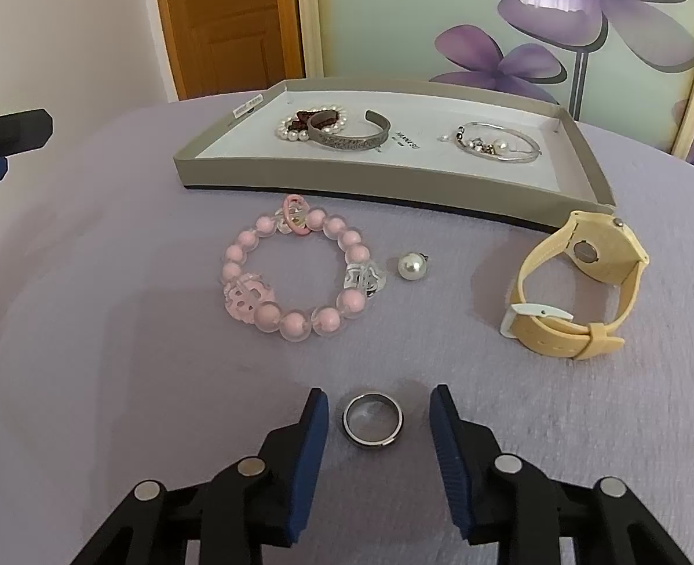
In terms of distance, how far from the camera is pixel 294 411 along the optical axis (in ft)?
0.42

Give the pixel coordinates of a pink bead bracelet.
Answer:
(297, 274)

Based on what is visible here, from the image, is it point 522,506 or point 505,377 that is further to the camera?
point 505,377

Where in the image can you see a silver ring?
(373,420)

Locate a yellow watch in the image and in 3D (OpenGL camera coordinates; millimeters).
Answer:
(578,279), at (119, 3, -157)

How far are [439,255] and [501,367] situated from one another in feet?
0.22

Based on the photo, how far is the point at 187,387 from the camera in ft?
0.45

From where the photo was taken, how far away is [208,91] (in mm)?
1429

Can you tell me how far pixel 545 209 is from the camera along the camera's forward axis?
0.17 meters

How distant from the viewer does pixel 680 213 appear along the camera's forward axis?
19.8 cm

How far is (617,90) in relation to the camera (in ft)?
1.58

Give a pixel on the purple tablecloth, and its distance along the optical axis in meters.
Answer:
(91, 337), 0.162 meters

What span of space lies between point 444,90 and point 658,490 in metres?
0.36

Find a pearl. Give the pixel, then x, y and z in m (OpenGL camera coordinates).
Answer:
[413,267], at (0.030, 0.007, -0.161)

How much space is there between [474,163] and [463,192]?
0.07m

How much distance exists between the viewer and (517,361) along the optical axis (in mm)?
131

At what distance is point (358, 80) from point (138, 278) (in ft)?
0.94

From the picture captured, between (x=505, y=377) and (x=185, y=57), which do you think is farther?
(x=185, y=57)

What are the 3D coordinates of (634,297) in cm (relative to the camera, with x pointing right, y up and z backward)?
(12.3, -0.4, -11.8)

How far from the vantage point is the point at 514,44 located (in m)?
0.52

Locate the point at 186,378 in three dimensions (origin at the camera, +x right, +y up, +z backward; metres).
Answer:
(-0.070, -0.040, -0.140)

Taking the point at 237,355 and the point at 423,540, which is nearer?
the point at 423,540

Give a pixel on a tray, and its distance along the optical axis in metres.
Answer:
(381, 187), 0.201 metres
